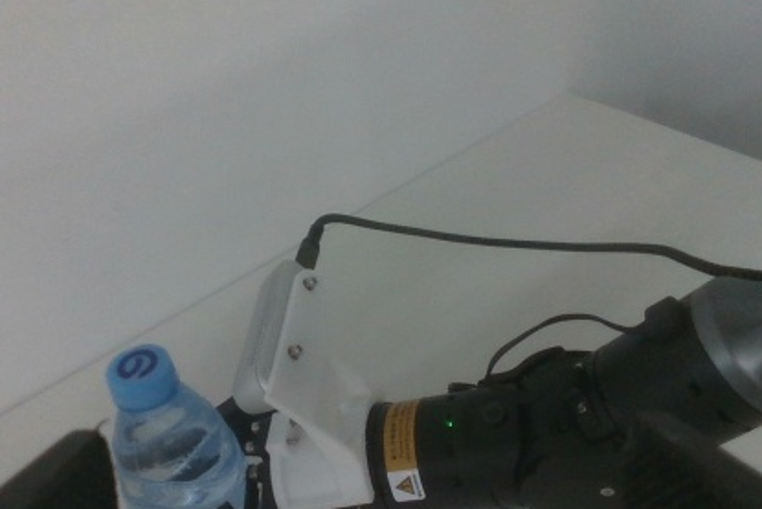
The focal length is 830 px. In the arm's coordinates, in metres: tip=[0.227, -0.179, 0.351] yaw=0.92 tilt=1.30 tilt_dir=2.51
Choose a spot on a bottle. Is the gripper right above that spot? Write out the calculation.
Bottle: at (177, 462)
Spot straight below the gripper: below the image
Offset right in the image ~ -0.104 m
Offset up in the image ~ 0.181 m
Image right, in the arm's axes = (cos(yaw), sin(yaw)) = (cos(0.92), sin(0.92)) = (0.606, 0.796)
Image up, in the arm's axes = (-sin(yaw), cos(yaw)) = (-0.796, 0.606)
Move = offset right * image right + offset up * image up = -0.104 * (0.606, 0.796) + 0.181 * (-0.796, 0.606) = (-0.207, 0.027) m
New position = tip + move = (0.227, -0.179) + (-0.207, 0.027) = (0.020, -0.152) m
Length of the move = sqrt((-0.207)**2 + 0.027**2) = 0.209 m
Lined up (within 0.02 m)? 0.209 >= 0.02, so no
